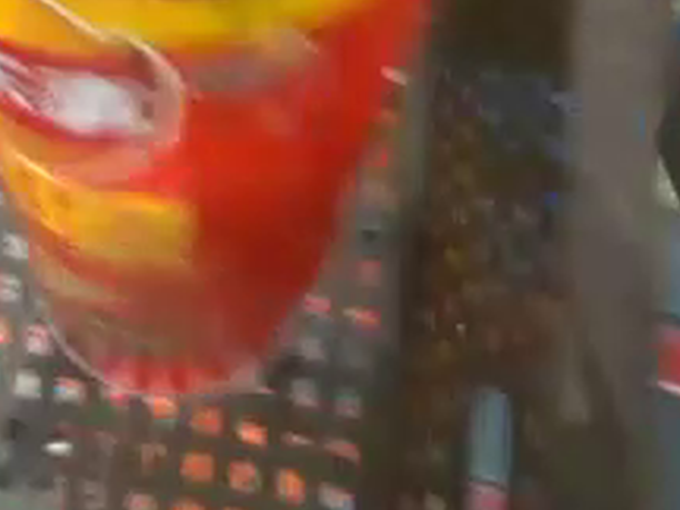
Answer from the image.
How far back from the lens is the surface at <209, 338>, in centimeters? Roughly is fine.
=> 20 cm
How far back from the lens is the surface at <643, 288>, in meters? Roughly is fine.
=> 0.20 m
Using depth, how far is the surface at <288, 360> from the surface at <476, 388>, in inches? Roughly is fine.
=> 2 in
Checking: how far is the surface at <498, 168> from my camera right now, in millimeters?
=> 237 mm
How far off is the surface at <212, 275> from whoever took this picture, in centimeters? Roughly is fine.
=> 17 cm
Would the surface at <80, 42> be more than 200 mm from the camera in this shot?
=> nope
